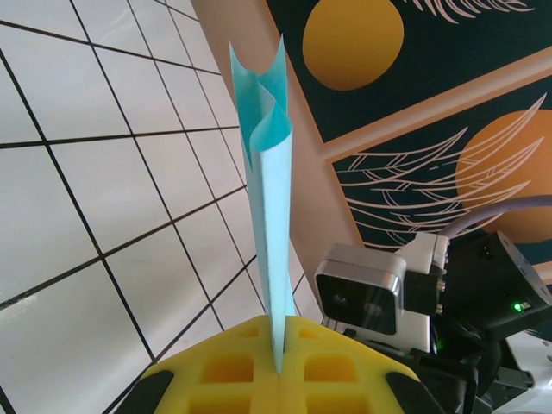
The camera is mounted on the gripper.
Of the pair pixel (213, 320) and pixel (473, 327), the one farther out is pixel (213, 320).
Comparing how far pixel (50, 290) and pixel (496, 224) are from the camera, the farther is pixel (496, 224).
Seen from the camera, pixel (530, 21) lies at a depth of 530 mm.
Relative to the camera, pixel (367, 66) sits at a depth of 621 mm.
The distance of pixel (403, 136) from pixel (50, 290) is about 590 mm.
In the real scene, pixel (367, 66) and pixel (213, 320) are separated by 513 mm, point to point.
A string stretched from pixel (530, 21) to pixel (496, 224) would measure 333 mm.
